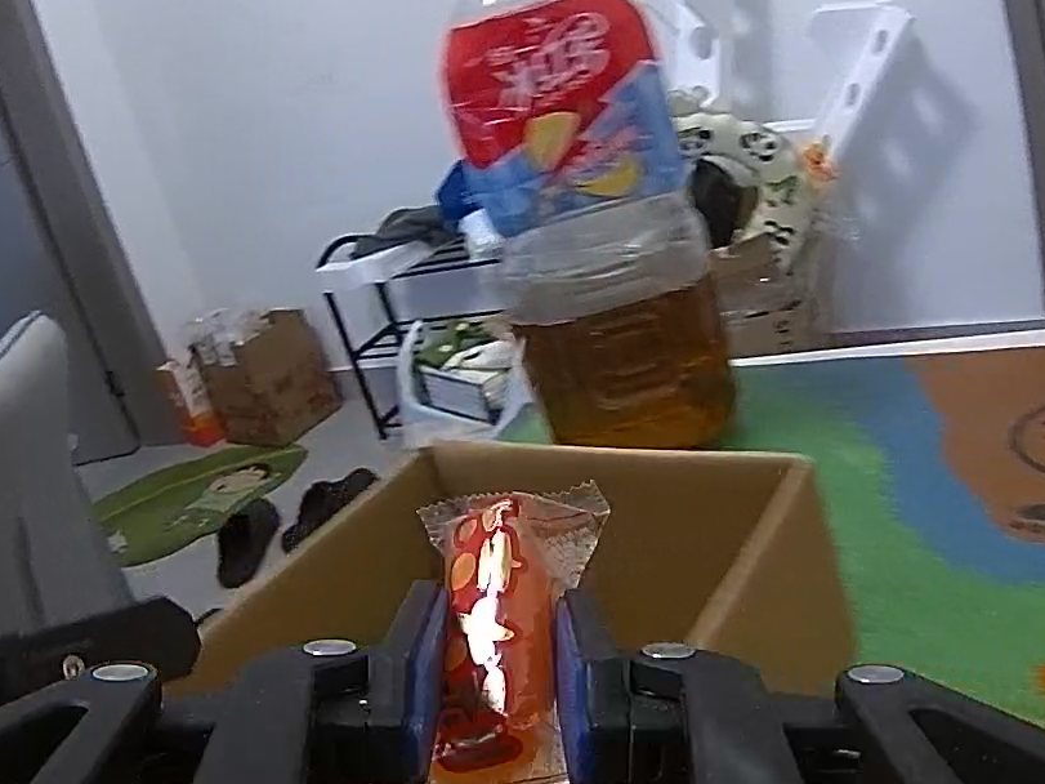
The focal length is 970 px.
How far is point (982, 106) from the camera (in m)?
1.633
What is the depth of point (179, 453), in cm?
275.9
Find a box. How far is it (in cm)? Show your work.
Location: (267, 383)
Edge pixels: (213, 406), (325, 358)
Span in the image = sqrt((325 - 213)^2 + (406 - 358)^2) = 122 px
Real span: about 35.0 cm
Distance from the camera = focal length * real span / span in the image = 970 * 35.0 / 122 = 278.3 cm
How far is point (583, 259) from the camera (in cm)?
46.0
